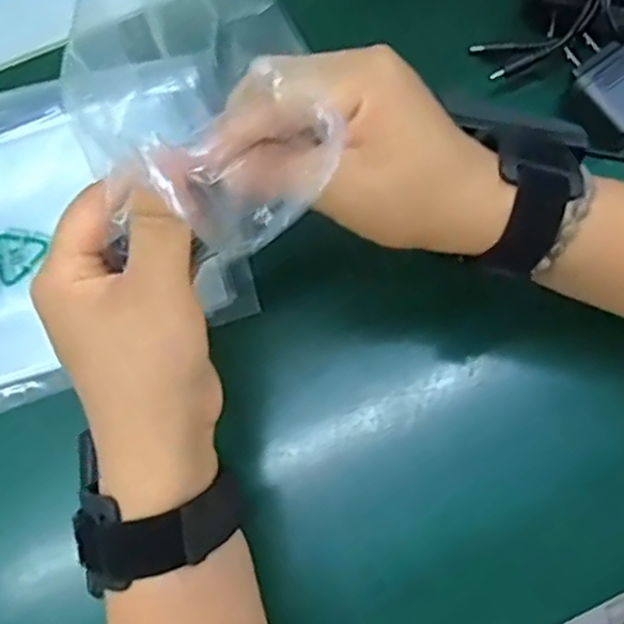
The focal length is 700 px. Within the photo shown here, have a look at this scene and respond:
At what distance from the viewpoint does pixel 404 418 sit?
410 mm

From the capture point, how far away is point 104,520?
0.25 meters

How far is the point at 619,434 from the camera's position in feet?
1.19

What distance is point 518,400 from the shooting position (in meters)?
0.39

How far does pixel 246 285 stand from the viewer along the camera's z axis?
373 millimetres

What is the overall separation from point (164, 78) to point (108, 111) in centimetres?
3.7

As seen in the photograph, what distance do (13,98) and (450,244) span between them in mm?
287

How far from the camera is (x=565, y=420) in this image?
378 mm

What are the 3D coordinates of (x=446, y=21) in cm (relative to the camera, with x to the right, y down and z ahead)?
(8.2, -17.5, 42.1)

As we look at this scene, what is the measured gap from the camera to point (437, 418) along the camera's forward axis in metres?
0.41

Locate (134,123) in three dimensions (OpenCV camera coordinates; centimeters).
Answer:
(-10.0, -10.7, 40.4)

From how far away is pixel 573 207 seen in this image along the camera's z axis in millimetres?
265

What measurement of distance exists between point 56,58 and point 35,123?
0.147 feet

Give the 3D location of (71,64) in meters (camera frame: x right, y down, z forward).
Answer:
(-0.140, -0.145, 0.419)

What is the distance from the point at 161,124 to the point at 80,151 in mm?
49

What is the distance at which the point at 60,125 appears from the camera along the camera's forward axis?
16.05 inches
